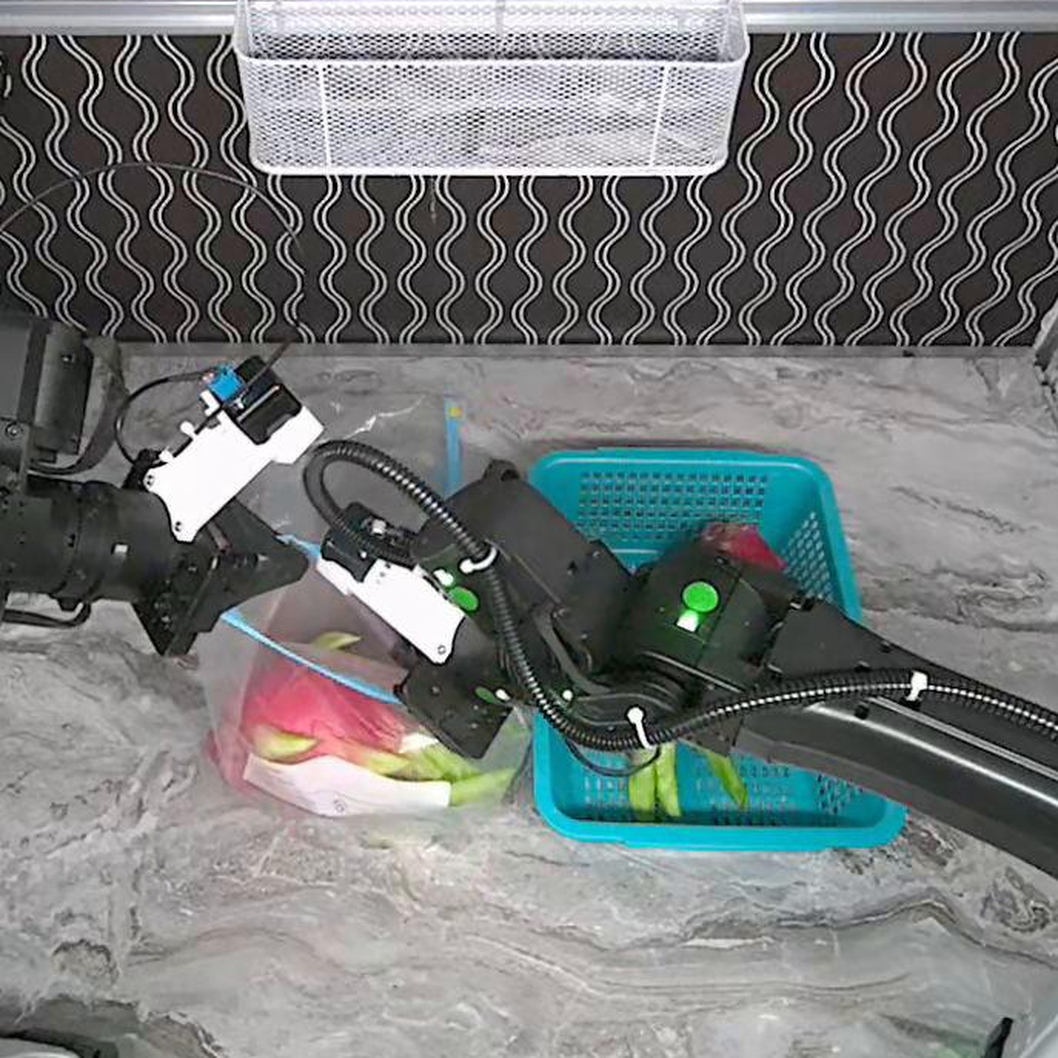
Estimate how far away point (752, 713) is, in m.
0.47
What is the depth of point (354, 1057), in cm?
80.5
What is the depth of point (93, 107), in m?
1.06
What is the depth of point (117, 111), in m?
1.05
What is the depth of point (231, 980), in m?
0.84
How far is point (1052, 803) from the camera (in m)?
0.45
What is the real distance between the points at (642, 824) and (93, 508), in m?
0.55
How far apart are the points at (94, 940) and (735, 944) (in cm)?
47.5
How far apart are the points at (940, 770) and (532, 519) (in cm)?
19.7
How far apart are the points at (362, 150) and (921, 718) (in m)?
0.63
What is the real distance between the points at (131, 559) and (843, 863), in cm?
62.1
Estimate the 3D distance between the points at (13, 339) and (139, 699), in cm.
53.6
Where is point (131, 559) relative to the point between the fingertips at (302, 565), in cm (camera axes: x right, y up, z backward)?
-6.9, 1.2, 10.6
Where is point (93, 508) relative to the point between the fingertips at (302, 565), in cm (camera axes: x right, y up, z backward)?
-8.5, 3.7, 11.6
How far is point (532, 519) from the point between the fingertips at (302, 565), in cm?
18.9
